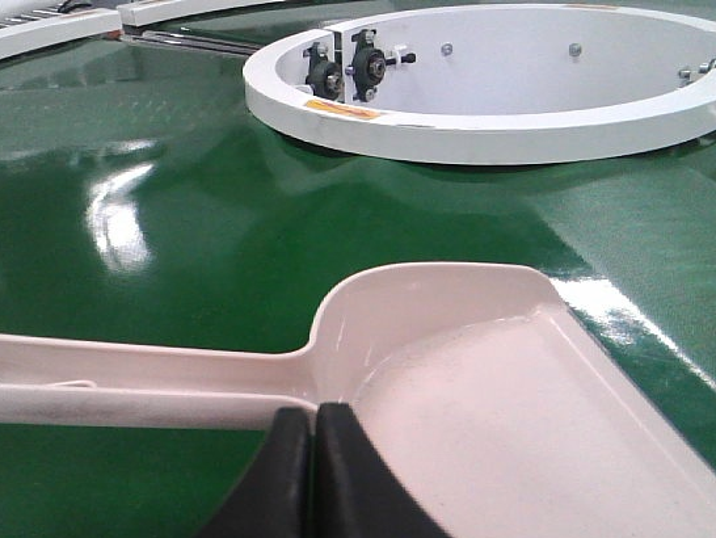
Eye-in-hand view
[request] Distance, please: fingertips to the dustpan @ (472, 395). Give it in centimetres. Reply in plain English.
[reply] From the fingertips, the distance to the dustpan @ (472, 395) comes to 21.3 cm.
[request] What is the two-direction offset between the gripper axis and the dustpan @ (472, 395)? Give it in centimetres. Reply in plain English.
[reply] The sideways and vertical offset from the gripper's axis to the dustpan @ (472, 395) is 8.3 cm to the right and 9.3 cm down.
